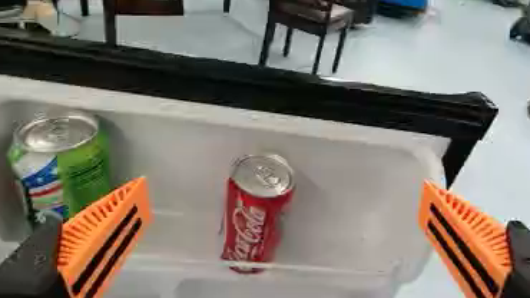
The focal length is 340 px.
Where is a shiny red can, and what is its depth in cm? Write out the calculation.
Location: (257, 214)
Endpoints: (255, 262), (262, 155)
Span in pixels = √((262 − 255)² + (262 − 155)²) = 107 px
Physical span ≈ 9.3 cm
Distance = focal length × physical span ÷ span in pixels = 340 × 9.3 ÷ 107 = 29.6 cm
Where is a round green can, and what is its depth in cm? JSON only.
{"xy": [65, 166], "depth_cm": 24.2}
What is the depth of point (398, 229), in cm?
32.3
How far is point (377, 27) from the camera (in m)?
3.46
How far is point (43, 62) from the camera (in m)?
0.26
